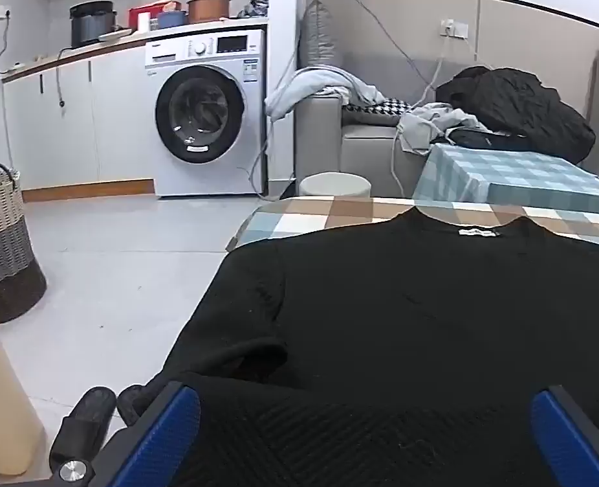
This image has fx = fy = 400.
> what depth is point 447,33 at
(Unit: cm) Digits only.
245
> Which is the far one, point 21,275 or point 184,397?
point 21,275
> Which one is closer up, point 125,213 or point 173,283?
point 173,283
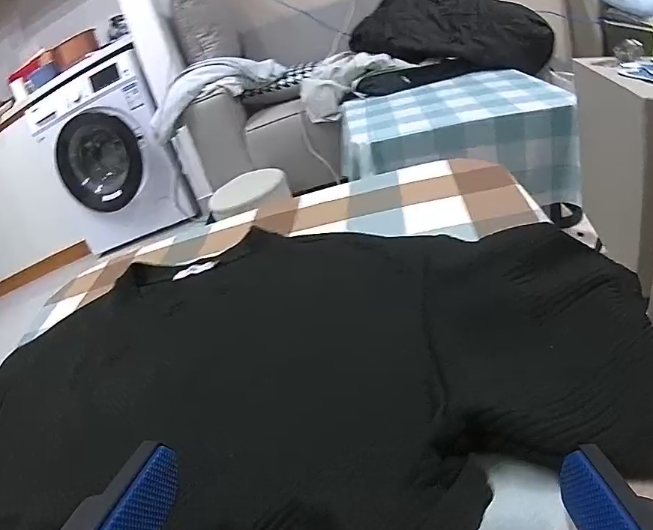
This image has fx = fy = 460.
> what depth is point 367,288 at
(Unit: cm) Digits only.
42
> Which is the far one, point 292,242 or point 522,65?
point 522,65
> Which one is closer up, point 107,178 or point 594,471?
point 594,471
